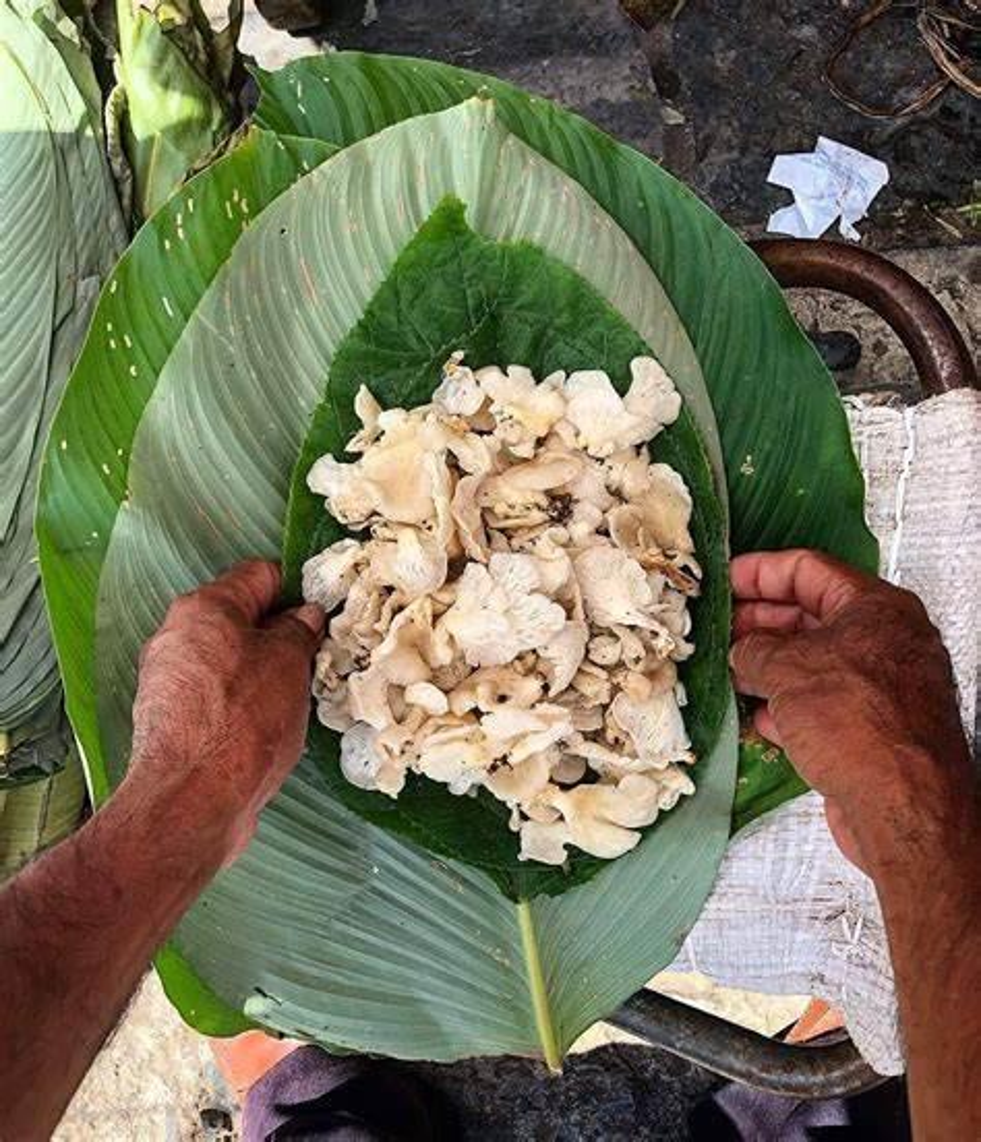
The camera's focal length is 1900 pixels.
The stacked green leaf located at (272, 387) measures 33.5 cm across.
The estimated width of the crumpled white paper is 5.5 cm.
